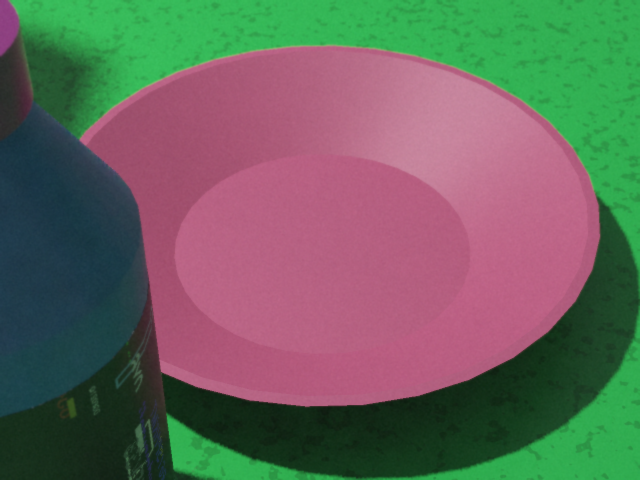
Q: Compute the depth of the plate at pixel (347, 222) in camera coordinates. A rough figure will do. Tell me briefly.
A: 342 mm from the camera.
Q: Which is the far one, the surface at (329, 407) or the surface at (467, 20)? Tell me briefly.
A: The surface at (467, 20), by depth.
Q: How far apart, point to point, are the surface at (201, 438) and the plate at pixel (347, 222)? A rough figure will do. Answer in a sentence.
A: My estimate is 82 mm.
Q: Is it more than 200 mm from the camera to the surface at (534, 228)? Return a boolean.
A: true
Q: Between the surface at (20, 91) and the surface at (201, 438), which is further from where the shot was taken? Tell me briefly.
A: the surface at (201, 438)
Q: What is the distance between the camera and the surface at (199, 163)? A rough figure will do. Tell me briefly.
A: Roughly 356 mm.
